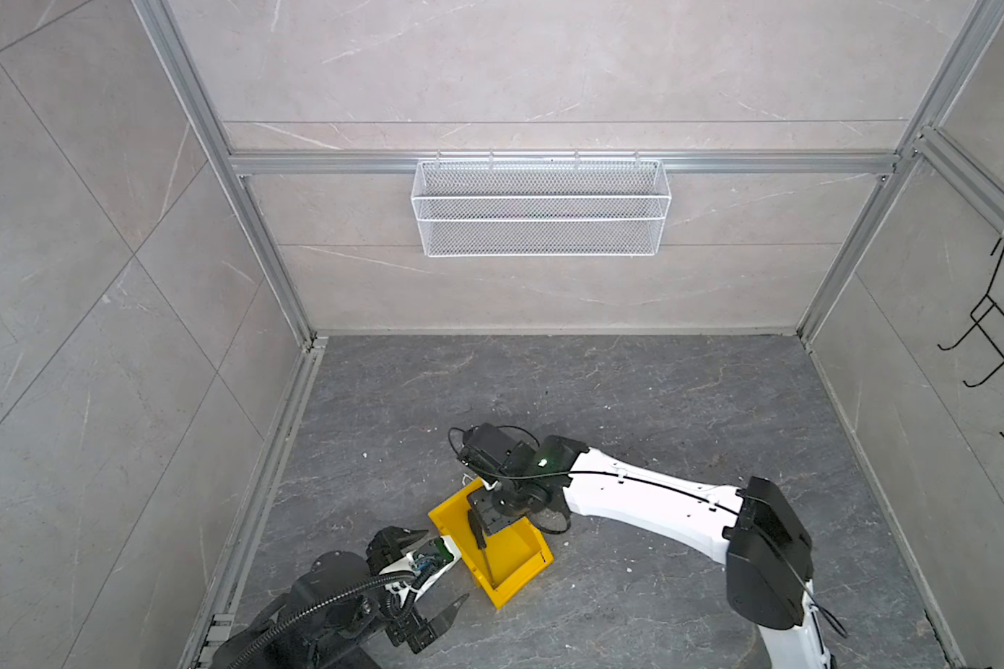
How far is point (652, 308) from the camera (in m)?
1.225
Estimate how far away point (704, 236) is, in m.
1.068
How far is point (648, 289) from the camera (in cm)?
119.0
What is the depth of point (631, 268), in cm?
112.9
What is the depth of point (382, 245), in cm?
108.8
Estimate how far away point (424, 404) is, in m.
1.106
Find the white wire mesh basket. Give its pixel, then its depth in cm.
(623, 203), 92.5 cm
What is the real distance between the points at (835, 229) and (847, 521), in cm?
57.5
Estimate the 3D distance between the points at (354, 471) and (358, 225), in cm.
48.7
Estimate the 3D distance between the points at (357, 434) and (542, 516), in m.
0.412
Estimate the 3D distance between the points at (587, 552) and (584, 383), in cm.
37.5
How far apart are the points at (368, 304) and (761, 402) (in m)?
0.893
